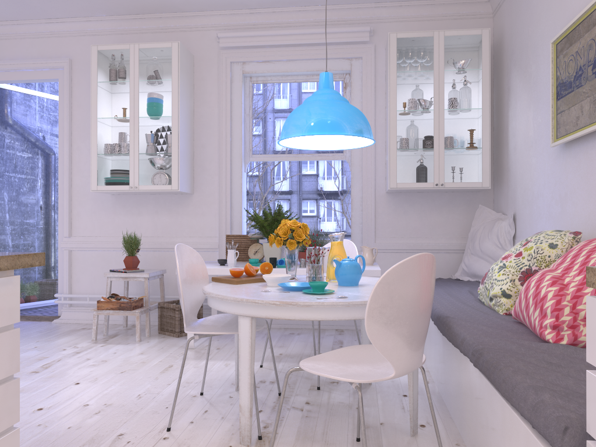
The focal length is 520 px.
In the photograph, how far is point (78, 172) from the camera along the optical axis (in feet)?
16.5

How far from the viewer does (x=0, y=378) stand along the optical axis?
1527mm

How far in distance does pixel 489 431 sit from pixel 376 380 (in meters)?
0.50

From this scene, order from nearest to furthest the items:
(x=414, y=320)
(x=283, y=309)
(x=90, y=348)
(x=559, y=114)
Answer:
(x=414, y=320) → (x=283, y=309) → (x=559, y=114) → (x=90, y=348)

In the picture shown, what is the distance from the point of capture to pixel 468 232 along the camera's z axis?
460cm

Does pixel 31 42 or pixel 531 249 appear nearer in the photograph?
pixel 531 249

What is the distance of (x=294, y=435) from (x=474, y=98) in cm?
311

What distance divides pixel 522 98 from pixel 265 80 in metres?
2.33

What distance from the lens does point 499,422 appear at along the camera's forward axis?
167cm

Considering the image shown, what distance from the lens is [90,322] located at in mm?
4921

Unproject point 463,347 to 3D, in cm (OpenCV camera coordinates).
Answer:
(68, 51, 212)

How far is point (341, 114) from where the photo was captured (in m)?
2.76

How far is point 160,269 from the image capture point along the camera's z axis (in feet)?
16.1

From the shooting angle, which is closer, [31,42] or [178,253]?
[178,253]

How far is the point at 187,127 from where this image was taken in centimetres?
472

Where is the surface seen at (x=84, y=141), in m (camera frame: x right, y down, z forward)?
(-2.08, -0.79, 5.02)

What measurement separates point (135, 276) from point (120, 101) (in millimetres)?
1553

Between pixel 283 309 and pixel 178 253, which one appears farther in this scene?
pixel 178 253

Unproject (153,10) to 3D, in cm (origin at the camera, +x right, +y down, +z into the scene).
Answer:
(-134, -198, 478)

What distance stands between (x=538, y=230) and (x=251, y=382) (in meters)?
2.30

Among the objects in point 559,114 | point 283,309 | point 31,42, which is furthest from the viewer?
point 31,42

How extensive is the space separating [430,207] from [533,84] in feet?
4.68

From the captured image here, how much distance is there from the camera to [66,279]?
16.4 feet
